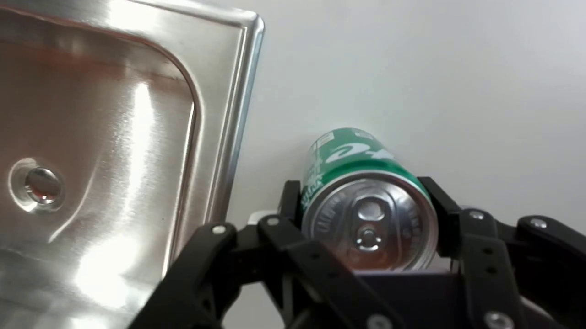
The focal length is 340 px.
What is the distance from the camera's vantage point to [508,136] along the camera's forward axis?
0.23 metres

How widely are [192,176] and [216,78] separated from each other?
0.07 metres

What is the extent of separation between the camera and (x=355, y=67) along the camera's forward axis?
22.3 cm

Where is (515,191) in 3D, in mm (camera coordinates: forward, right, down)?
(236, 155, 18)

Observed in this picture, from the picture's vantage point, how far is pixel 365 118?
9.09 inches

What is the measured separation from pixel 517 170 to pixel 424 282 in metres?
0.18

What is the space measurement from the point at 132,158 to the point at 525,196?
0.29 metres

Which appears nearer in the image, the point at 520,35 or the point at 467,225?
the point at 467,225

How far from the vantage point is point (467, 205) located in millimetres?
239

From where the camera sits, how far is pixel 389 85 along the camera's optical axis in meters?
0.23

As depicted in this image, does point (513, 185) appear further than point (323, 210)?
Yes

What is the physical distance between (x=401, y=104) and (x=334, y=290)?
0.572ft

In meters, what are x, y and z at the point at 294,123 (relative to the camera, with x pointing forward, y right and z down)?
(0.234, -0.001, -0.030)

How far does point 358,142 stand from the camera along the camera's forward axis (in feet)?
0.57

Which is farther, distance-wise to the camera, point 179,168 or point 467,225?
point 179,168

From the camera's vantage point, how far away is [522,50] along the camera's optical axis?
0.22 meters

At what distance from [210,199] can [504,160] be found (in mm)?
207

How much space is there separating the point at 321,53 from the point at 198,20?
8.1cm

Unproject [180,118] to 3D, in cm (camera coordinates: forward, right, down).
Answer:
(24.5, -8.4, -3.5)

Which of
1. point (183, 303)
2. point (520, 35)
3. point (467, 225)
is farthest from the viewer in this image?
point (520, 35)

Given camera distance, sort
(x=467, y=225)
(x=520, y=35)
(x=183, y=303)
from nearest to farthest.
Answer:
1. (x=183, y=303)
2. (x=467, y=225)
3. (x=520, y=35)

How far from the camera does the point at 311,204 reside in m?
0.14

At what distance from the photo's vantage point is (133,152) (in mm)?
254
